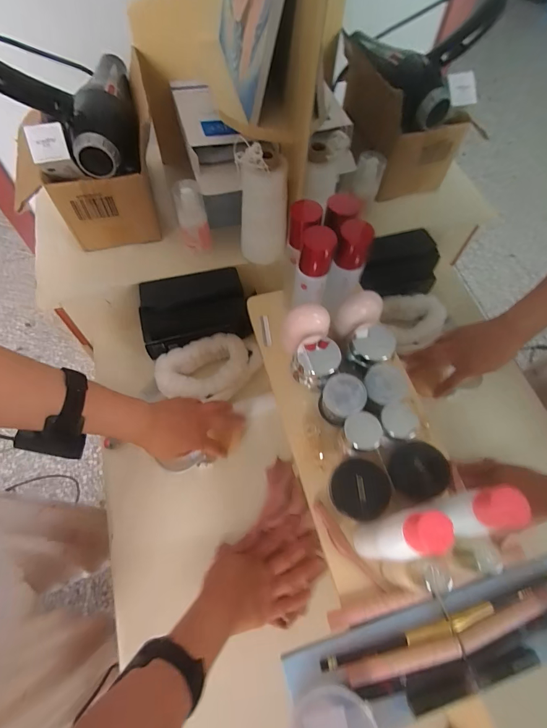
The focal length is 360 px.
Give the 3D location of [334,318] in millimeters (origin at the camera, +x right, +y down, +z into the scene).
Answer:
(86, -64, 512)

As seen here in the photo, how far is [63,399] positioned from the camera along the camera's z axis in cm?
36.8

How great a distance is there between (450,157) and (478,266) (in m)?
1.130

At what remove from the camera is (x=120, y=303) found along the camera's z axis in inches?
24.33

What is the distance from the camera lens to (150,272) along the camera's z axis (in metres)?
0.616

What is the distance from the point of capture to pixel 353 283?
0.476m

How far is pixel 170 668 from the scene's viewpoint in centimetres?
33.8

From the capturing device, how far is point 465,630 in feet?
1.226

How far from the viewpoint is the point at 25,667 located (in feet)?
1.272

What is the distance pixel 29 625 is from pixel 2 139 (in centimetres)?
91.7

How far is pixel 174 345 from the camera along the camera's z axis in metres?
0.622

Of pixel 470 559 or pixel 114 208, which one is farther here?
pixel 114 208

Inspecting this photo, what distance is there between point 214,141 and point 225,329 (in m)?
0.289

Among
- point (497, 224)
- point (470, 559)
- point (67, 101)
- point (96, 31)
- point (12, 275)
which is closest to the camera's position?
point (470, 559)

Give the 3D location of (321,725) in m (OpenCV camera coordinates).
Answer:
(0.044, 0.329, 0.331)

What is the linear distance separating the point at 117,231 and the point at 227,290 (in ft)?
0.675

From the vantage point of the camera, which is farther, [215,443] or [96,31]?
[96,31]

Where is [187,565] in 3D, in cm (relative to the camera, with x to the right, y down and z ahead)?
(-12.2, 28.6, 51.7)

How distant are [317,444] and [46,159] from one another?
518 millimetres

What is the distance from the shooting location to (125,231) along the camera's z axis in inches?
23.42

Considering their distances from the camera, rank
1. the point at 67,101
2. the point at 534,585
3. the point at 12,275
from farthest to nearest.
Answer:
the point at 12,275
the point at 67,101
the point at 534,585

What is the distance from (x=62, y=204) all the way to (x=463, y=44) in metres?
0.671

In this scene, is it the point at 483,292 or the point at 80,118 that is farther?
the point at 483,292
